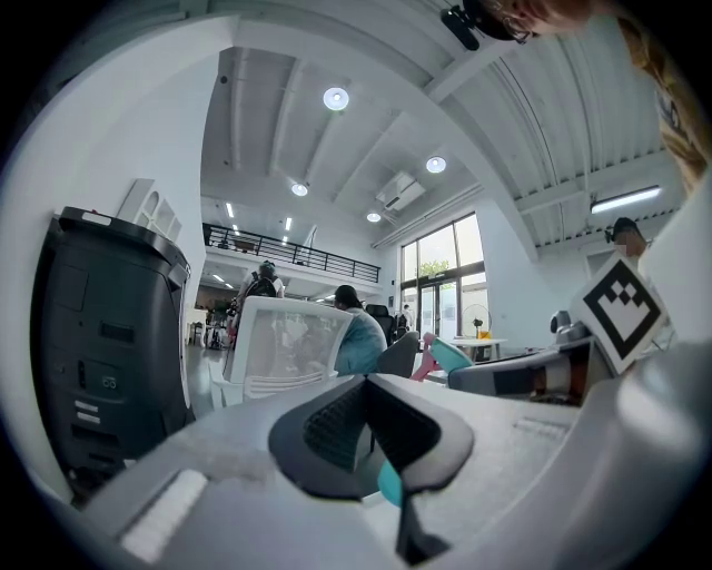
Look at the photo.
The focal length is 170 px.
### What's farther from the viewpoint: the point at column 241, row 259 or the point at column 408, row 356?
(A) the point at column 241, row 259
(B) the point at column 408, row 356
A

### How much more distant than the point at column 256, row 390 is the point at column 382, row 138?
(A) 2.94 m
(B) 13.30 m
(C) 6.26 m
A

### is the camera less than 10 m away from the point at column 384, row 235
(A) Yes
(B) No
A

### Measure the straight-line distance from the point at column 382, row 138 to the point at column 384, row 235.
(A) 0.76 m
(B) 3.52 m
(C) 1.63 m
B

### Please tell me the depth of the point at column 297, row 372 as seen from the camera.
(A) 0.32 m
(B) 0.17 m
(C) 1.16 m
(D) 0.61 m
D

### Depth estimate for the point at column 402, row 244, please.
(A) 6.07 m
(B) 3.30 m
A

